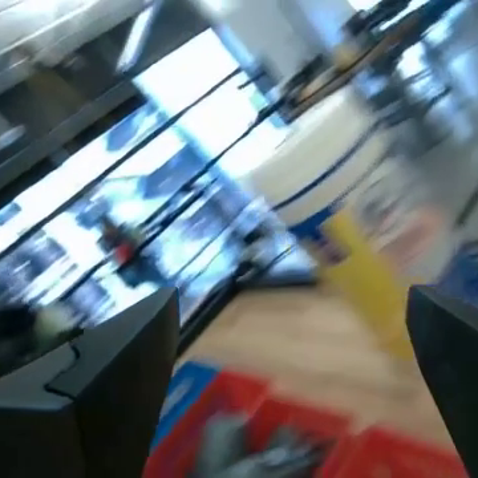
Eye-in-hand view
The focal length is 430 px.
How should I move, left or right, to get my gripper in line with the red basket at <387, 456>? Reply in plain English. For the red basket at <387, 456>, it's right.
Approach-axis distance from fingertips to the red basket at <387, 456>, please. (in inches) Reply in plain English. About 3.9 inches along the axis.
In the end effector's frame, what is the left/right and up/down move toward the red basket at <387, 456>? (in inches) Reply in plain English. It's 2.5 inches right and 6.1 inches down.
